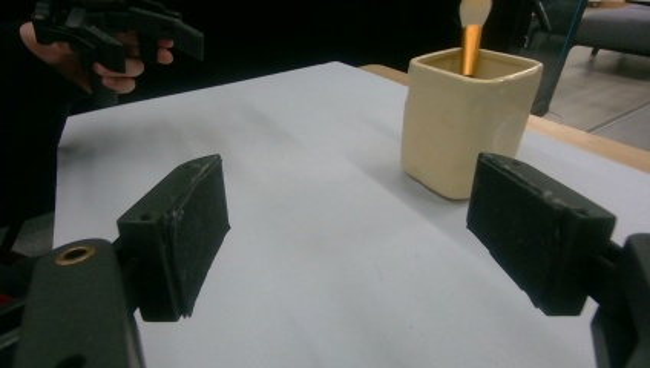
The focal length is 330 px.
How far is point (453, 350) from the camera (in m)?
0.184
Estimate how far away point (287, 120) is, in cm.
46.4
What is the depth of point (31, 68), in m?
0.331
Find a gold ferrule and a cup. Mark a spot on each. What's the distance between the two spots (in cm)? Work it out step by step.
Gold ferrule: at (472, 31), depth ≈ 29.7 cm
Cup: at (466, 111), depth ≈ 24.4 cm
Difference across the image ≈ 8.8 cm
Depth difference = 29.7 − 24.4 = 5.3 cm
Distance = √(difference across the image² + depth difference²) = √(8.8² + 5.3²) = 10.3 cm
